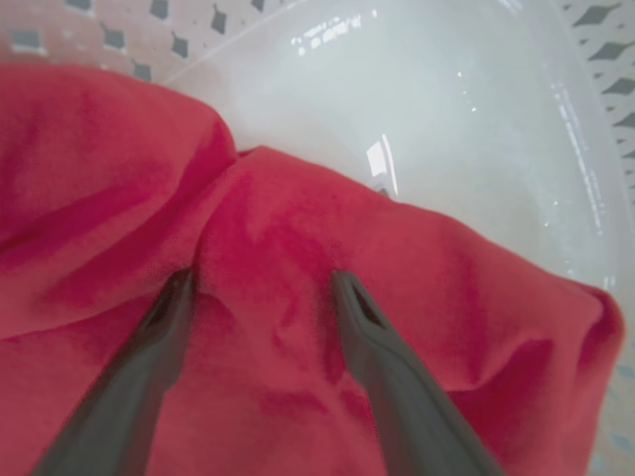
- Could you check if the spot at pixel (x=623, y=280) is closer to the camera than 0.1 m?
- no
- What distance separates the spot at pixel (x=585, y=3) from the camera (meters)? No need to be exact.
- I'd estimate 0.15 m.
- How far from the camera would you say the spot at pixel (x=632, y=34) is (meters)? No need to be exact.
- It's about 0.16 m away.
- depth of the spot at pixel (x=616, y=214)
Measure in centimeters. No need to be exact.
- Maybe 19 cm.
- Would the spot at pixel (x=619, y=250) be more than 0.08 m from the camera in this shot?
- yes
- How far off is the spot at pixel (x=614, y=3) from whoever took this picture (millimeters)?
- 154 mm.
